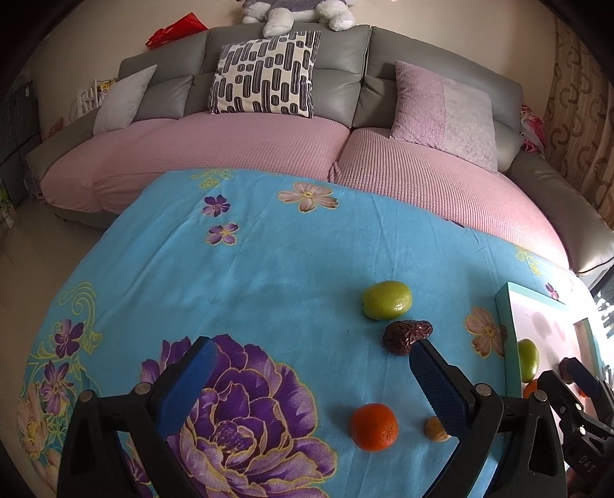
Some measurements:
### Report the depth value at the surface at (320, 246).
10.8in

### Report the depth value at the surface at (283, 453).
5.4in

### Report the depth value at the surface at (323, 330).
8.2in

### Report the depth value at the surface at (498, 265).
11.5in

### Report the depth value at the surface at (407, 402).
6.6in

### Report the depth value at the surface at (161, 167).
17.6in

